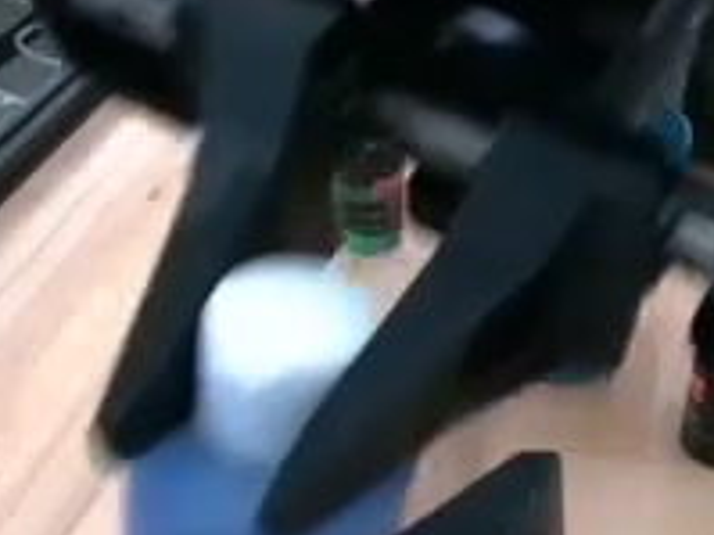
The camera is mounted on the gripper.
How far are the surface at x=260, y=511 and the surface at x=482, y=461 from each other?

12.5in.

Which is farther away in this picture, the surface at x=260, y=511 or the surface at x=73, y=299?

The surface at x=73, y=299.

I need to know which of the surface at x=91, y=220 and the surface at x=217, y=48 is farther from the camera.

The surface at x=91, y=220.

Compute the depth of the surface at x=618, y=500 in camera coordinates.

18.5in.

which is nearer, the surface at x=453, y=174 or the surface at x=482, y=461

The surface at x=453, y=174.

How far are the surface at x=73, y=299 and the surface at x=618, y=500 from each other?

10.7in.

